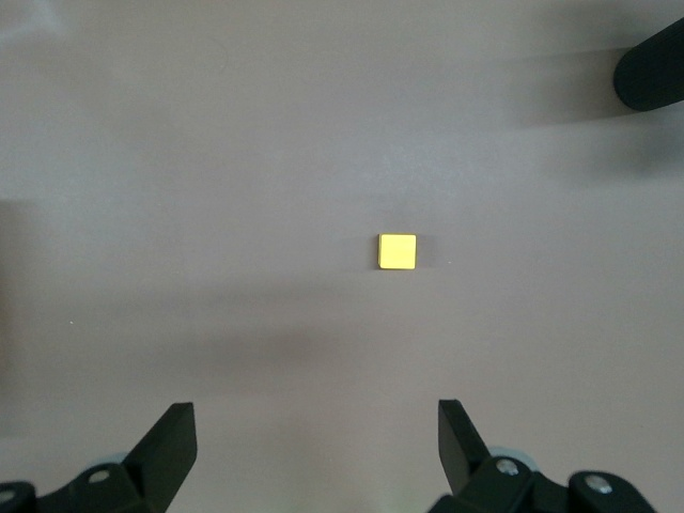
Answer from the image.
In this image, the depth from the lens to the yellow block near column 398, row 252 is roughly 24.4 in.
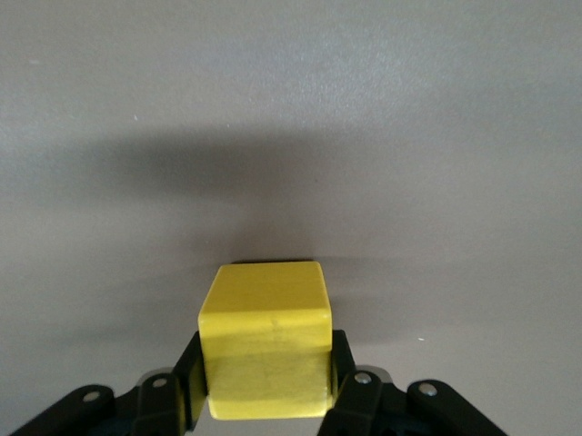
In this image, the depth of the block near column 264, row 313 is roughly 5.3 in.
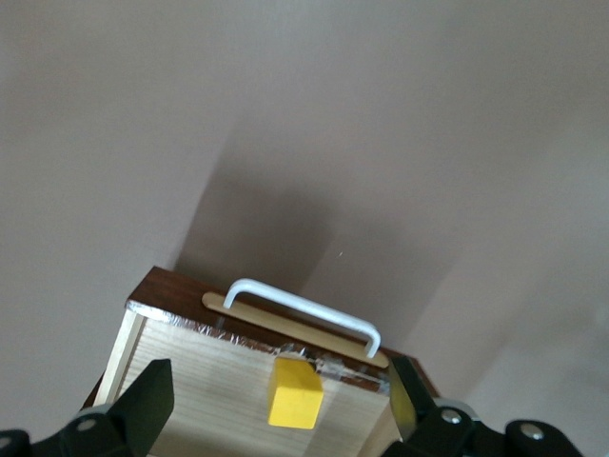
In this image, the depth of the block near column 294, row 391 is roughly 13.9 in.
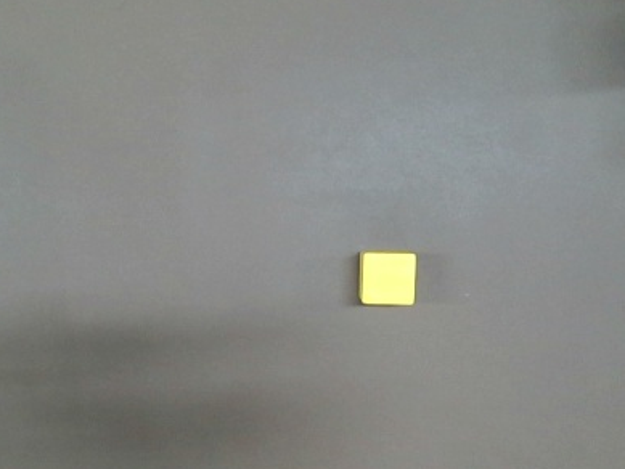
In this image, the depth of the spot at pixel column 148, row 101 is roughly 25.3 in.
